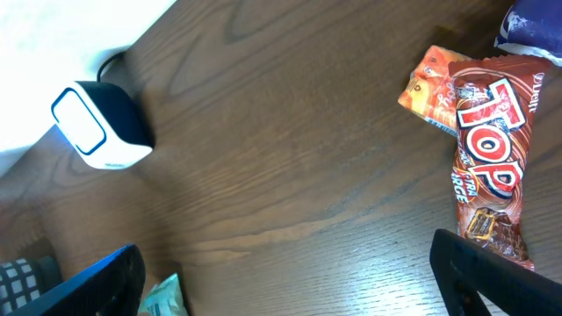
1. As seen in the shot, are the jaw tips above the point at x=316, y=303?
yes
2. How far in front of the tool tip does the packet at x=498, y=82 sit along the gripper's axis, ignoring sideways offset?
4.6 in
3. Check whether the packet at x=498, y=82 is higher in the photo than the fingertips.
yes
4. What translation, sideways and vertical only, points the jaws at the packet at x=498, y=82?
5.6 in right, 1.5 in up
